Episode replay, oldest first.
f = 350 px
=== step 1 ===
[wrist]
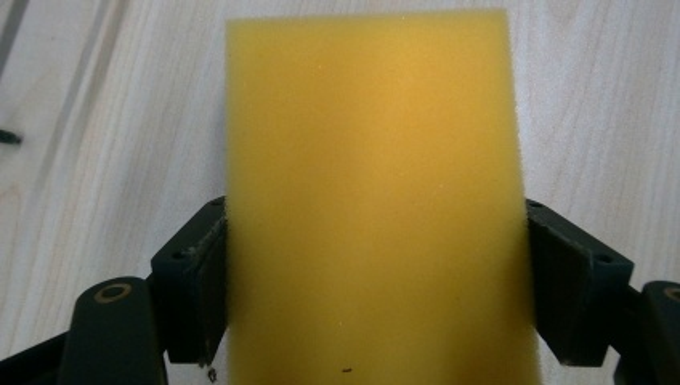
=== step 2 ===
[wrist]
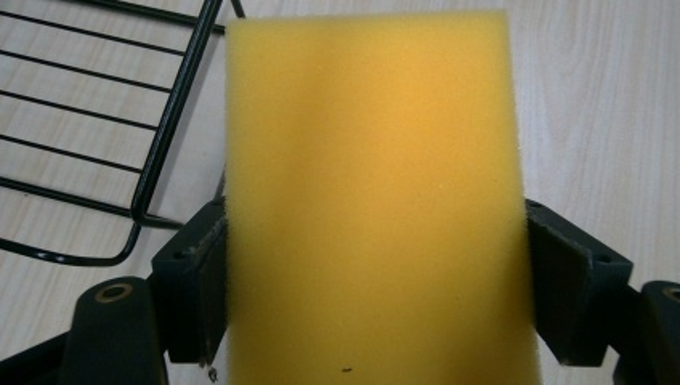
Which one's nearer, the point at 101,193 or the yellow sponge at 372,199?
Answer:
The yellow sponge at 372,199.
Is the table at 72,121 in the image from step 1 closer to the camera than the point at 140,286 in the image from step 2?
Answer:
No.
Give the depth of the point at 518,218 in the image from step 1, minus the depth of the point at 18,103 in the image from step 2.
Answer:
-103 millimeters.
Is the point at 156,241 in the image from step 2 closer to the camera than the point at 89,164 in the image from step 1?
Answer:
No.
